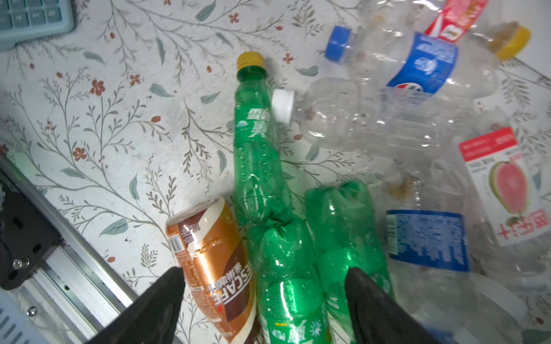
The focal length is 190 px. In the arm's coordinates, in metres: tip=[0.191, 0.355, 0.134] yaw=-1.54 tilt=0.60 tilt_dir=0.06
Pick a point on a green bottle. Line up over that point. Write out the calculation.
Green bottle: at (263, 201)
Spot straight below the gripper: (265, 243)
Error right in the picture ≈ -0.002 m
Error up in the picture ≈ 0.033 m
Picture right, in the arm's axes = (cos(yaw), sin(yaw)) = (cos(-1.54), sin(-1.54)) = (0.031, -1.000)
Picture up, in the arm's axes = (-sin(yaw), cos(yaw)) = (1.000, 0.031)
Move = error right × picture right + error up × picture up = -0.002 × (0.031, -1.000) + 0.033 × (1.000, 0.031) = (0.033, 0.003) m
Target = tip + move = (0.191, 0.355) + (0.033, 0.003) = (0.224, 0.358) m
Distance to move = √(0.033² + 0.003²) = 0.033 m
Lined up before moving (within 0.02 m)? 0.033 ≥ 0.02, so no
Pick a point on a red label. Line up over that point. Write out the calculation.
Red label: at (454, 20)
Spot straight below the gripper: (265, 243)
Error right in the picture ≈ 0.180 m
Error up in the picture ≈ 0.189 m
Picture right, in the arm's axes = (cos(yaw), sin(yaw)) = (cos(-1.54), sin(-1.54)) = (0.031, -1.000)
Picture up, in the arm's axes = (-sin(yaw), cos(yaw)) = (1.000, 0.031)
Move = error right × picture right + error up × picture up = 0.180 × (0.031, -1.000) + 0.189 × (1.000, 0.031) = (0.195, -0.174) m
Target = tip + move = (0.191, 0.355) + (0.195, -0.174) = (0.386, 0.181) m
Distance to move = √(0.195² + (-0.174)²) = 0.261 m
Lined up before moving (within 0.02 m)? 0.261 ≥ 0.02, so no
